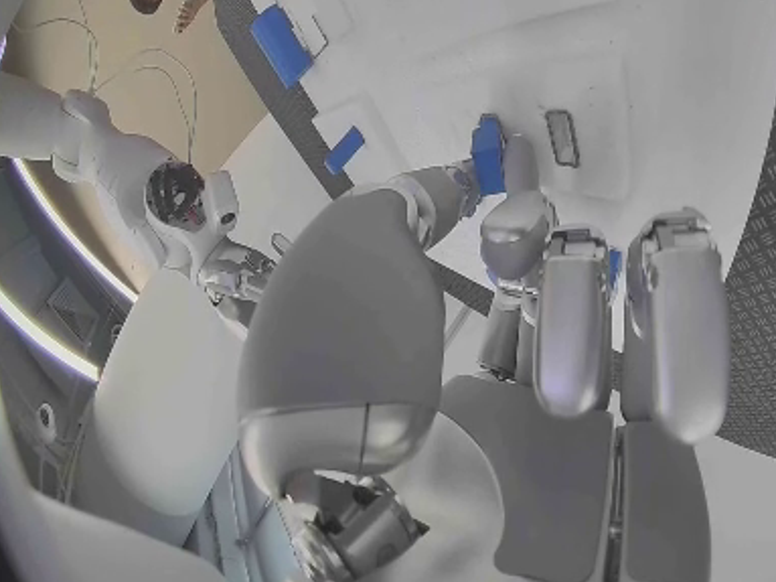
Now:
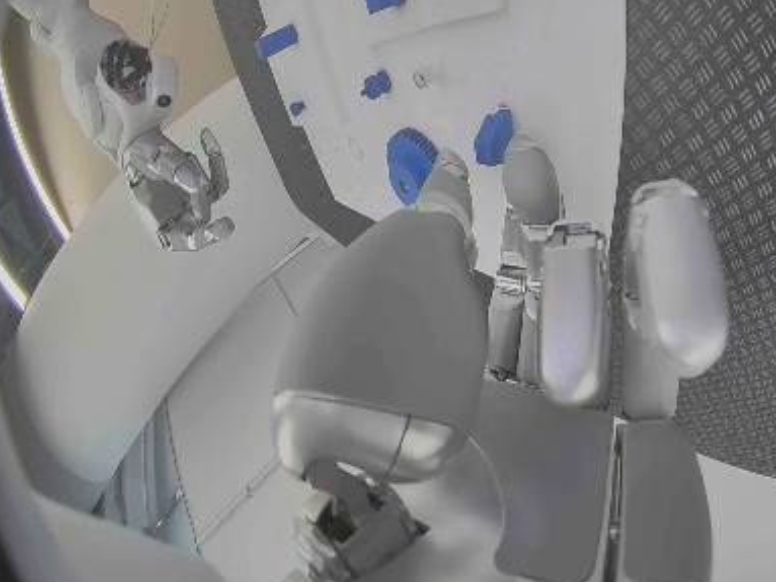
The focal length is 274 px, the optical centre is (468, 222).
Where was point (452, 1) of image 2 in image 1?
[573, 178]
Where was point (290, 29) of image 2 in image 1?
[354, 132]
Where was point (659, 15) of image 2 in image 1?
[767, 216]
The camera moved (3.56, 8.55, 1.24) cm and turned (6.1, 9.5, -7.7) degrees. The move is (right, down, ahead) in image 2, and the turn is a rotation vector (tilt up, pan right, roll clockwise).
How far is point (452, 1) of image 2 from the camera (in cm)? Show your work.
Match in image 1: (573, 178)
Lens distortion: too large to triangulate
Depth ≈ 11.3 cm
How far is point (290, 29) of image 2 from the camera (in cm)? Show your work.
Match in image 1: (354, 132)
Lens distortion: too large to triangulate
Depth ≈ 18.9 cm
